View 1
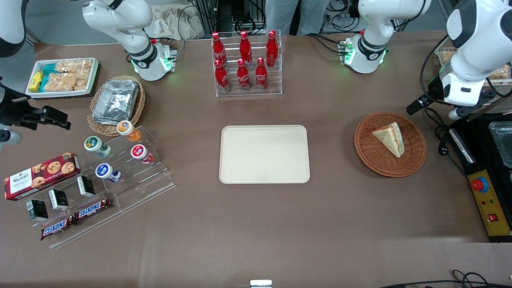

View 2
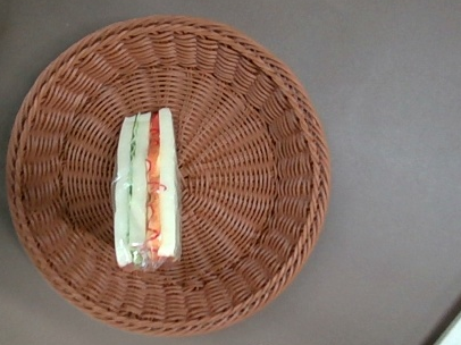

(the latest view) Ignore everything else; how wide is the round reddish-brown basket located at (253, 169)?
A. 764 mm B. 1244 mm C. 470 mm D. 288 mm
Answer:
D
